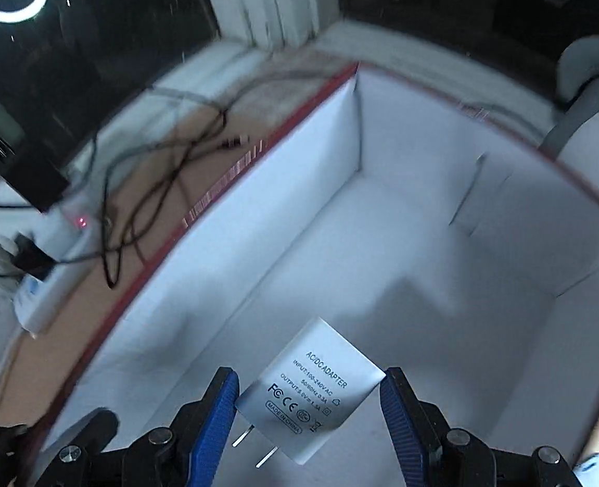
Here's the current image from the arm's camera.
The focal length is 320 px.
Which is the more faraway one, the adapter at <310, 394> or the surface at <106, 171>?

The surface at <106, 171>

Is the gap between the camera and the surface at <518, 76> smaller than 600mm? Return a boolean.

True

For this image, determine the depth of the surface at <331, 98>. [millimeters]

160mm

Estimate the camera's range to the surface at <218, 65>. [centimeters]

34.1cm

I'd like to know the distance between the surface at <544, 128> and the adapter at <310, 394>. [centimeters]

33.2cm

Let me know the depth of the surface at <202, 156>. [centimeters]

28.5cm

